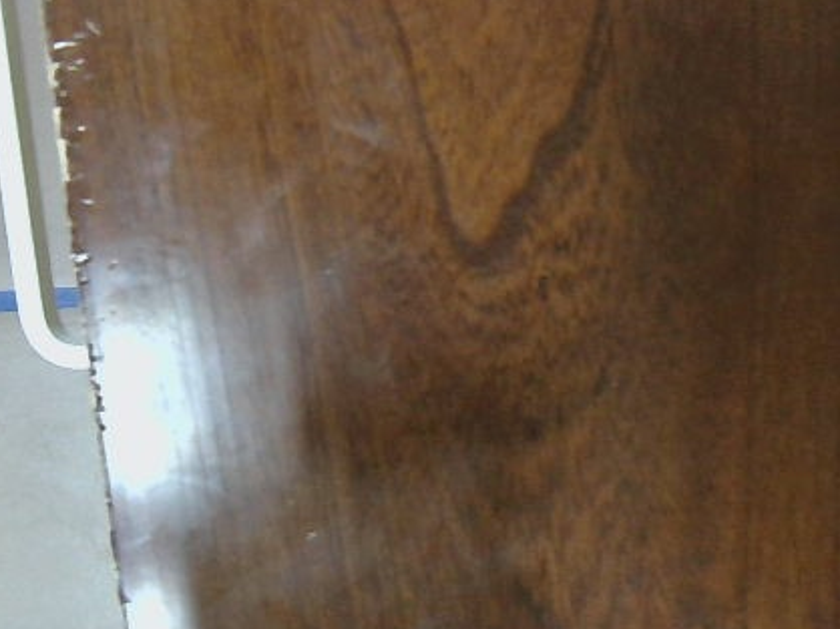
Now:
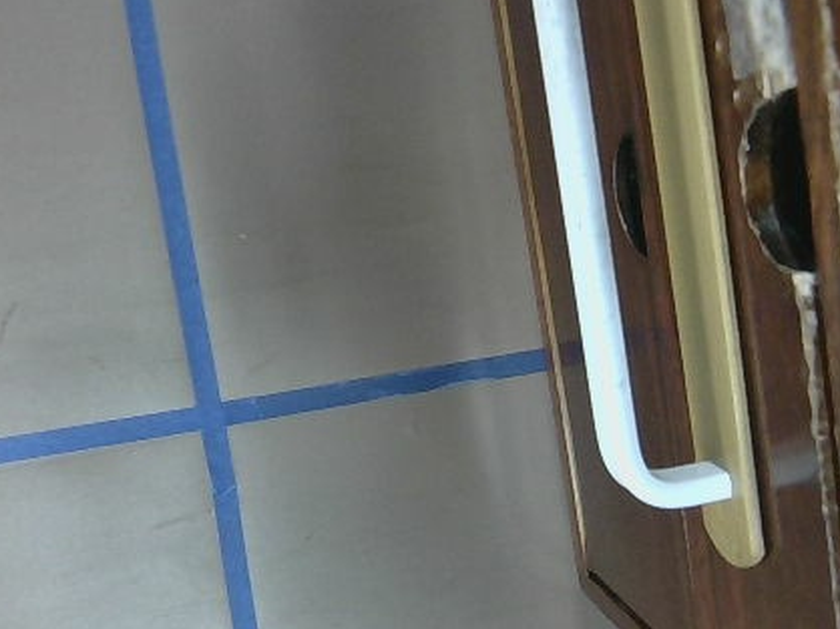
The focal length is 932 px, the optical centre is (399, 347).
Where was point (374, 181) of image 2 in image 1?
hidden
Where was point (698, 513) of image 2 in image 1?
hidden
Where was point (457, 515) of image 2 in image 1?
hidden
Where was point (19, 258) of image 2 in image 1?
out of view
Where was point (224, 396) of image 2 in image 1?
out of view
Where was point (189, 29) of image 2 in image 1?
out of view
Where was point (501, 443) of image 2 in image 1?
hidden
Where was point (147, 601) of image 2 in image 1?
out of view
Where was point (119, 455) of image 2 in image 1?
out of view
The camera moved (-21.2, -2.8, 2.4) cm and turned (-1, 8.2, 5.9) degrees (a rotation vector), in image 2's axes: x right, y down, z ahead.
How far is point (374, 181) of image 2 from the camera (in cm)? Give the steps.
Match in image 1: hidden, so can't triangulate
Estimated depth ~ 37.7 cm
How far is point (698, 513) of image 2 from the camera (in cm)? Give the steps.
Match in image 1: hidden, so can't triangulate
Estimated depth ~ 27.6 cm
